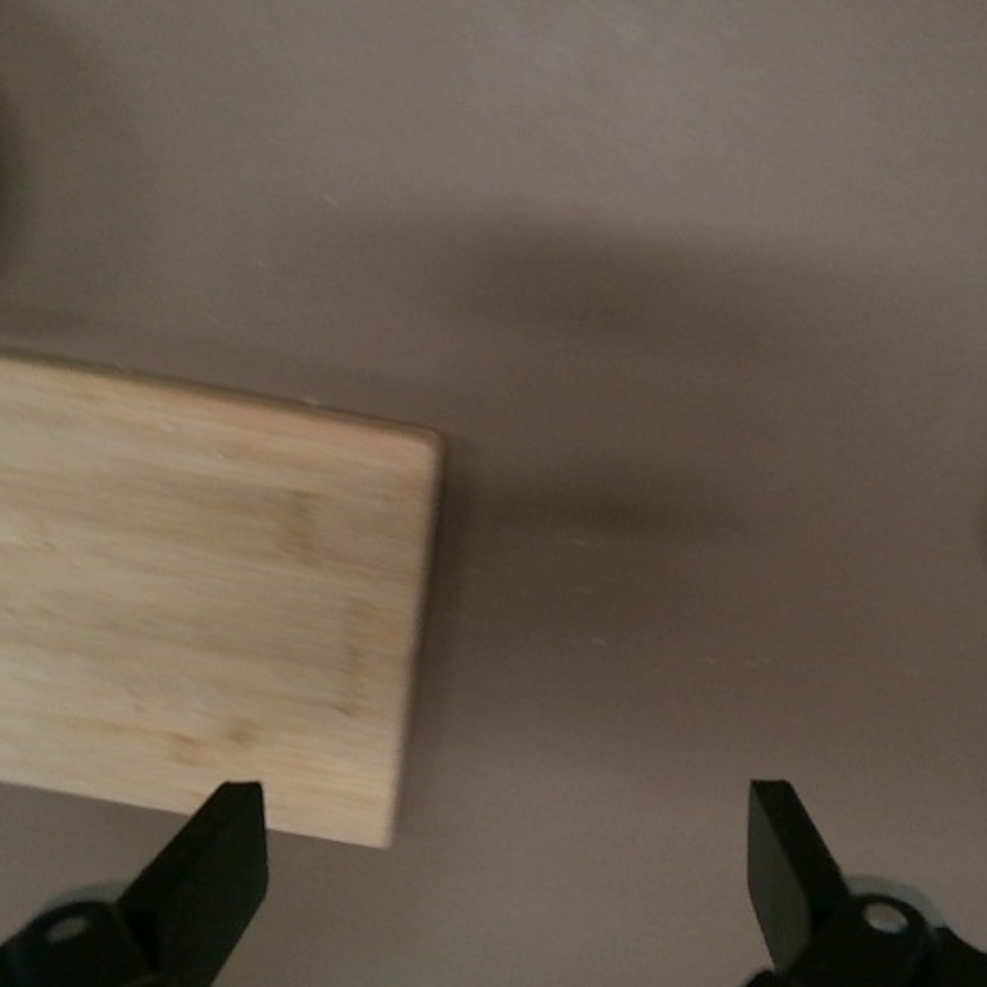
The bamboo cutting board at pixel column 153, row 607: how far in front of the fingers, along the direction the hand points (cm)?
Answer:
The bamboo cutting board: 22.5 centimetres.
Is the bamboo cutting board left or right of the robot hand?
Answer:
Hmm, left.
